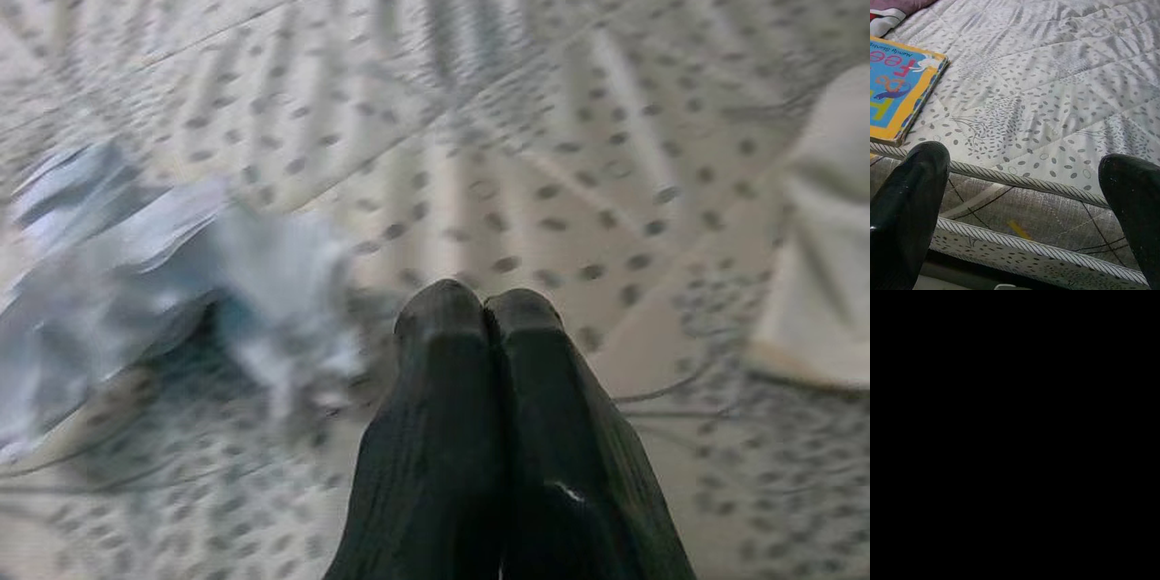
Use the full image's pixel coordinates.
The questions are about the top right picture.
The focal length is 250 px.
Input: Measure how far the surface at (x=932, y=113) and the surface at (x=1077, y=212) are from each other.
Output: 20.5 centimetres.
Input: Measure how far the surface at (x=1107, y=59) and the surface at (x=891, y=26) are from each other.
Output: 38.4 centimetres.
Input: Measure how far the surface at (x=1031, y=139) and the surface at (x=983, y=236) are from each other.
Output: 11.9 centimetres.
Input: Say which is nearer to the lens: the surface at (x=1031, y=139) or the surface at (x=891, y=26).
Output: The surface at (x=1031, y=139).
